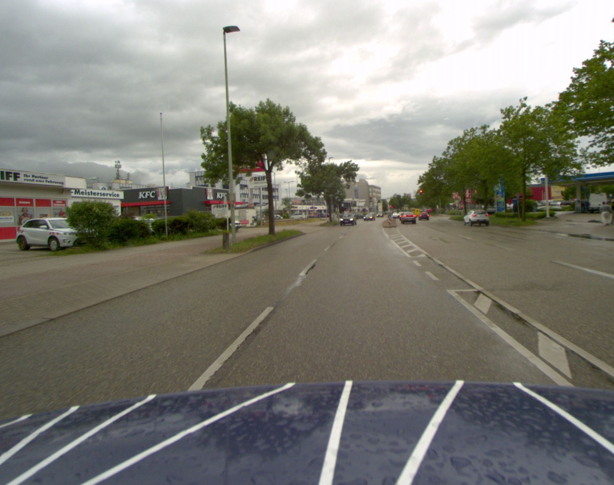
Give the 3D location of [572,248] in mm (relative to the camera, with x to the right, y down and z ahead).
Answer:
(11239, 286, 12547)

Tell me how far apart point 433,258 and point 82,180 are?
1114 inches

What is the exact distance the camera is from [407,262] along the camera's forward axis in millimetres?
10674

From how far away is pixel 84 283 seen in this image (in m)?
9.09

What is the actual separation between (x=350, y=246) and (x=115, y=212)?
1118cm

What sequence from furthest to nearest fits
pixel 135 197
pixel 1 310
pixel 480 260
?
pixel 135 197
pixel 480 260
pixel 1 310

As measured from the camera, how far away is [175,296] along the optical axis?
7.70 m

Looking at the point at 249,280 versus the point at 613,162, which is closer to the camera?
the point at 249,280

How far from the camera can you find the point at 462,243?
53.3ft

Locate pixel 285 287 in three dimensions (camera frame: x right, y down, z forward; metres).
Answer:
(-0.44, 1.05, 8.04)

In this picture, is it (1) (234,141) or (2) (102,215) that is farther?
(1) (234,141)

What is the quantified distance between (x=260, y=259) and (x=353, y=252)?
384 cm

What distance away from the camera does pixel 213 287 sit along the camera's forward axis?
8396mm

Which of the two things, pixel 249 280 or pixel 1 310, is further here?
pixel 249 280

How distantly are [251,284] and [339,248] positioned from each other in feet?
26.0

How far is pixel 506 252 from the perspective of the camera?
39.7 feet

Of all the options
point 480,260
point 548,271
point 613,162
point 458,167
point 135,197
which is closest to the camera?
point 548,271

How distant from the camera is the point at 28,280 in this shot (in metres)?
9.98

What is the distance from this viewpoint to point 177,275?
1020 centimetres

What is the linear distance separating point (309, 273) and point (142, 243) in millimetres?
13073

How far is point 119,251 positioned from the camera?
1685 cm

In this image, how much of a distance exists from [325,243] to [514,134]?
19.0 metres

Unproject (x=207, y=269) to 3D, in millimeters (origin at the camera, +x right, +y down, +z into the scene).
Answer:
(-3040, 825, 11064)
